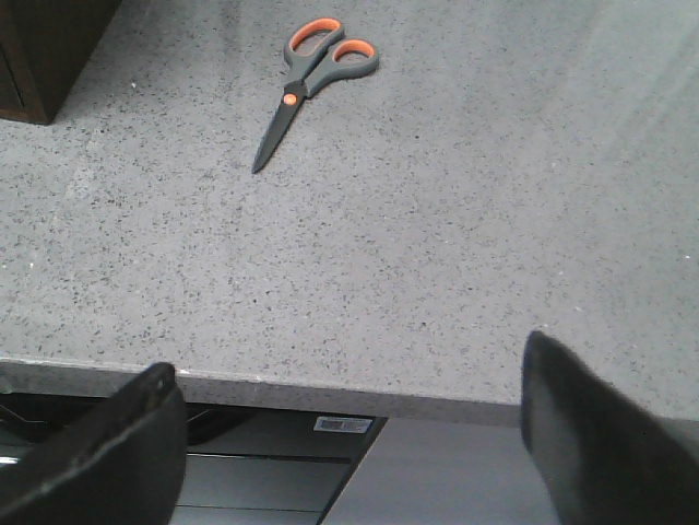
Q: Which would the camera see as farther away: pixel (665, 301) or pixel (19, 244)? Reply in plain English.
A: Pixel (665, 301).
Q: Which would the camera see as farther away: pixel (406, 118) or pixel (264, 327)? Reply in plain English.
A: Pixel (406, 118).
Q: Which would the camera see as farther away: pixel (91, 207) or pixel (95, 474)? Reply in plain English.
A: Pixel (91, 207).
Q: Estimate the camera's range to pixel (292, 230). Roughly is fine. Reply in plain English.
A: 36 cm or so.
Q: How far does pixel (95, 474) sit from pixel (91, 207)? Roughly is fine. Reply in plain English.
A: They're about 29 cm apart.
Q: what's the real distance pixel (406, 118) to pixel (665, 301)
Roughly is fine. Reply in plain English.
A: Close to 23 cm.
